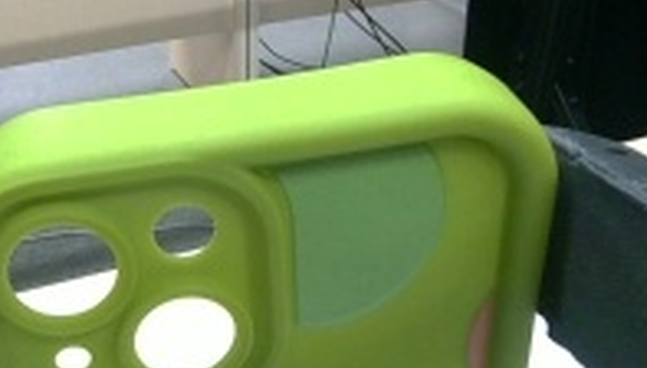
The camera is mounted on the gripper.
- Is it point <546, 11> or point <277, 330> that's farther from the camera?
- point <546, 11>
- depth of point <422, 346>
- 3.5 in
- what depth is point <303, 14> at
- 71.5 in
- For this image, determine the depth of point <431, 221>.
- 3.2 in
